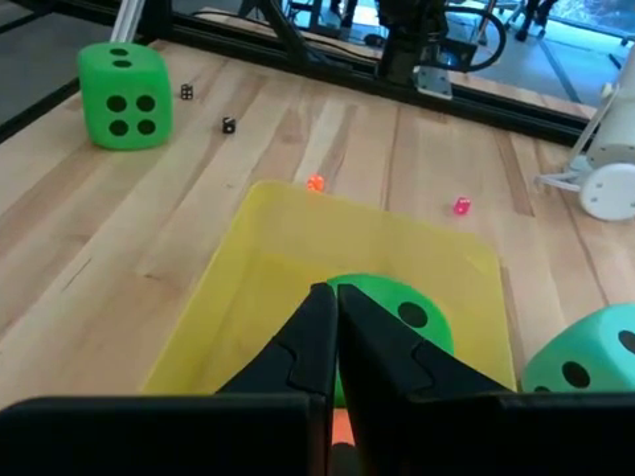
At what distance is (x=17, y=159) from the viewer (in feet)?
1.265

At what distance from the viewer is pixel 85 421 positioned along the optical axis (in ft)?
0.115

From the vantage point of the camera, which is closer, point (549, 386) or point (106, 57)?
point (549, 386)

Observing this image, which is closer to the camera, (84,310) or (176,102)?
(84,310)

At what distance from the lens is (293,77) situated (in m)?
0.630

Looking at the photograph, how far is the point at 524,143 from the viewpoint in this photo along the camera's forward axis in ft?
2.031

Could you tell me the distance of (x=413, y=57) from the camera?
23.65 inches

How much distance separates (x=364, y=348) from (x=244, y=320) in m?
0.246

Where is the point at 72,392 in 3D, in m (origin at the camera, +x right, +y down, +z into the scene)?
(-0.147, 0.092, 0.250)

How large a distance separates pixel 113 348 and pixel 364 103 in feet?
1.543

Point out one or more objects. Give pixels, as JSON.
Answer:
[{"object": "orange-red die", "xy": [338, 459]}]

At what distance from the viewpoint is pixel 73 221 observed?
0.345 m

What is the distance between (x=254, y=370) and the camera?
0.064m

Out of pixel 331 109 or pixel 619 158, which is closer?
pixel 619 158

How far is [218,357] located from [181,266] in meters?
0.086

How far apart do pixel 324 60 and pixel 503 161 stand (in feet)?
0.953

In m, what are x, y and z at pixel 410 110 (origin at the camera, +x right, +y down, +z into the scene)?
(0.133, -0.183, 0.625)

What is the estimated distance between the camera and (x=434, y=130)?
59.3 centimetres
